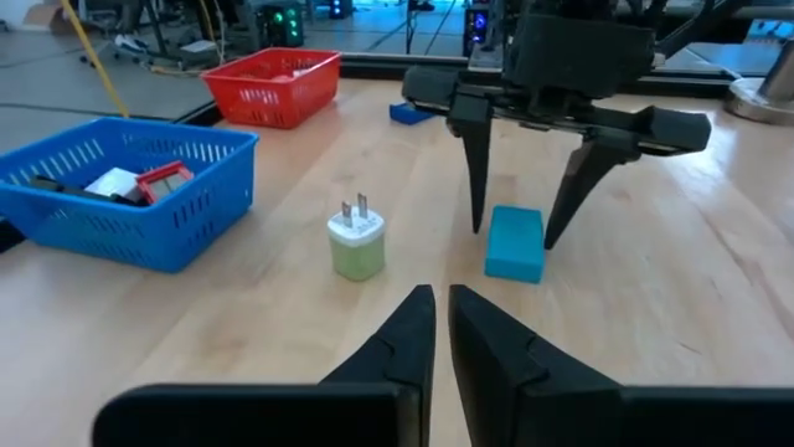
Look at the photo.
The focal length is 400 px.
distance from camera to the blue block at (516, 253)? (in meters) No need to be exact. 0.25 meters.
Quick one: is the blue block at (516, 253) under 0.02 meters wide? No.
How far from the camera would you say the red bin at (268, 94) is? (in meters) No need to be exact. 0.43 meters.
